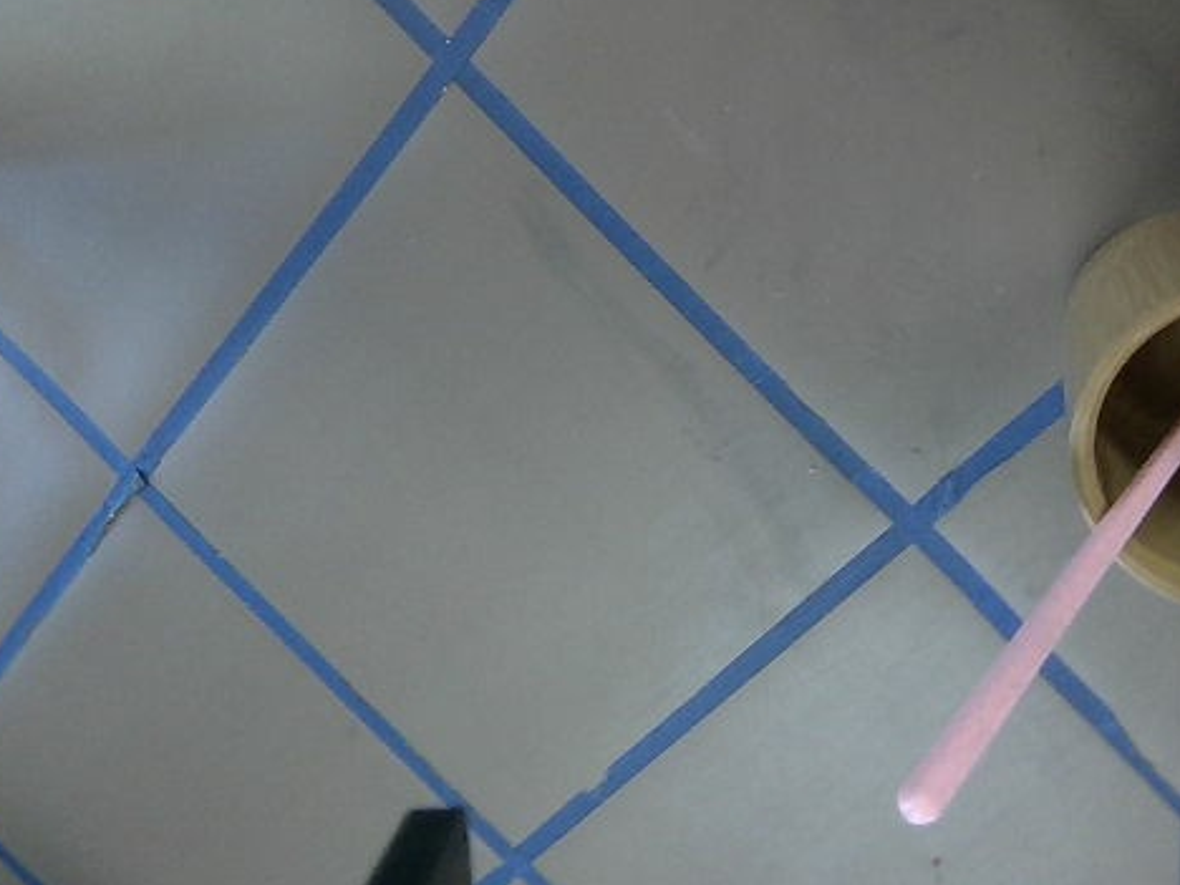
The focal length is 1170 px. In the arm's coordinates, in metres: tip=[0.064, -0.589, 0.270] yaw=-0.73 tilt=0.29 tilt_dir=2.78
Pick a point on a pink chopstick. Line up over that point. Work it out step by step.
Pink chopstick: pixel (934, 782)
Where the gripper would land: (971, 422)
Offset right in the picture ≈ 0.009 m (measured parallel to the ground, though from here the point appears left of the landing spot)
Offset up in the picture ≈ -0.024 m
Picture right, in the arm's axes = (cos(yaw), sin(yaw)) = (cos(-0.73), sin(-0.73)) = (0.745, -0.667)
Picture up, in the arm's axes = (-sin(yaw), cos(yaw)) = (0.667, 0.745)
Move = offset right × picture right + offset up × picture up = 0.009 × (0.745, -0.667) + (-0.024) × (0.667, 0.745) = (-0.009, -0.024) m
Target = tip + move = (0.064, -0.589) + (-0.009, -0.024) = (0.055, -0.613) m
Distance to move = √((-0.009)² + (-0.024)²) = 0.026 m
Lined up to begin with (within 0.02 m)? 0.026 ≥ 0.02, so no
